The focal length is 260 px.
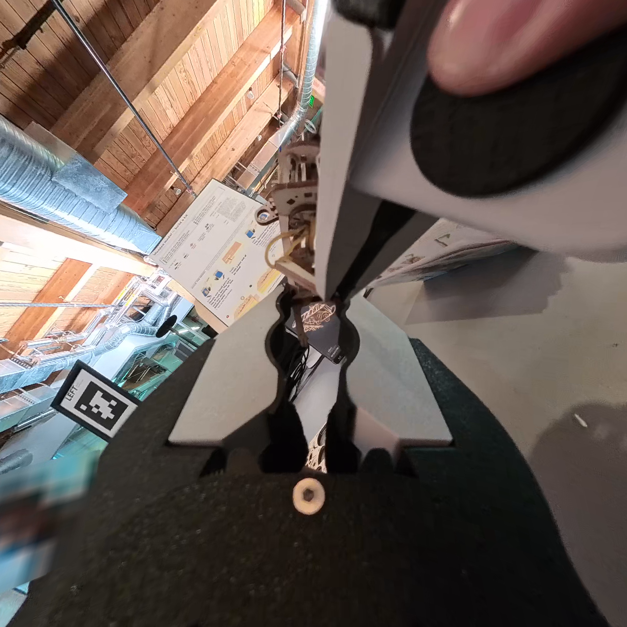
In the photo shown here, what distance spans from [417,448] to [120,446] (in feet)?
0.23

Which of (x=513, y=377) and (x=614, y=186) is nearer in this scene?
(x=614, y=186)

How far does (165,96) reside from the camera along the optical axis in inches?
131.21

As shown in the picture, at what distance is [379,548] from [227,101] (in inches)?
204.51

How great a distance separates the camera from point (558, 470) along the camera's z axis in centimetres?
11.9

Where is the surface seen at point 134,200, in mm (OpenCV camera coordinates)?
(-2560, -1619, 3753)

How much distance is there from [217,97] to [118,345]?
14.754 ft

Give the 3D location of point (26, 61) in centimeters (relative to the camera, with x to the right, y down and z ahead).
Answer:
(-225.2, -197.7, 206.7)

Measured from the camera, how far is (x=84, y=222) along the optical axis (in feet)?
7.78

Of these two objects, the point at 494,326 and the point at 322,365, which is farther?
the point at 322,365

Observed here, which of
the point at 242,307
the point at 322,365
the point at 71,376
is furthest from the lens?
the point at 71,376

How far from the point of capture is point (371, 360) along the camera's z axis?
86mm

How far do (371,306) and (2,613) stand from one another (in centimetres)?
452.0

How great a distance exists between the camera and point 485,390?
0.578 feet

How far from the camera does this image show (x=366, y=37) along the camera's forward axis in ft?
0.13

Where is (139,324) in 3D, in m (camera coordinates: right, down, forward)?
(-3.259, 0.211, 4.921)

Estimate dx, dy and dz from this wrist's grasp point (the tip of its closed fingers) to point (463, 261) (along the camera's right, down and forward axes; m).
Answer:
(0.156, -0.039, 0.121)

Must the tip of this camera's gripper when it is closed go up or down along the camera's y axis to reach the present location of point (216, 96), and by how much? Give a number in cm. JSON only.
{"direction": "up", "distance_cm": 320.2}

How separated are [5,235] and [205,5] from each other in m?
2.93

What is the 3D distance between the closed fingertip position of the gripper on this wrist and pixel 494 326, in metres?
0.15

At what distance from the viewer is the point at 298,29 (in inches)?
170.29

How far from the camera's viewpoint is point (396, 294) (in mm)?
428

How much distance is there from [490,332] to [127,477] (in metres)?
0.23

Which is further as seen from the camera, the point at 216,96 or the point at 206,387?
the point at 216,96

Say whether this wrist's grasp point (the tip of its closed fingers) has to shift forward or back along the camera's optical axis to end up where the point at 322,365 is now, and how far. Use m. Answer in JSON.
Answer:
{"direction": "forward", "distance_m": 0.375}

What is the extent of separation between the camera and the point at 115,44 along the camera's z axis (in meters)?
2.52

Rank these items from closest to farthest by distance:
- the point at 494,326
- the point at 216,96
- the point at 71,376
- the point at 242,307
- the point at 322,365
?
the point at 494,326 < the point at 322,365 < the point at 242,307 < the point at 71,376 < the point at 216,96
